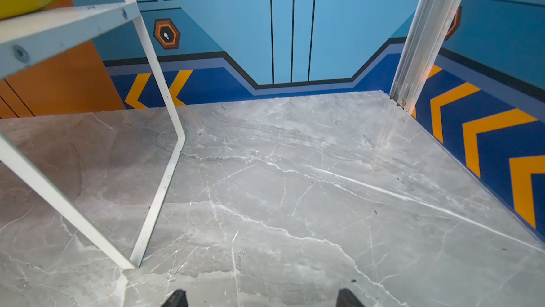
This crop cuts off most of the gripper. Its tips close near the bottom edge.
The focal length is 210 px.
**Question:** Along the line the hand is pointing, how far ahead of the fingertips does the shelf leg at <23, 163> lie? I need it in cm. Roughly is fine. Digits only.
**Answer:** 4

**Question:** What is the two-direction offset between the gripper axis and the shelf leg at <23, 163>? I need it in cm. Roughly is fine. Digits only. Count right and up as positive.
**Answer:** -13, 5

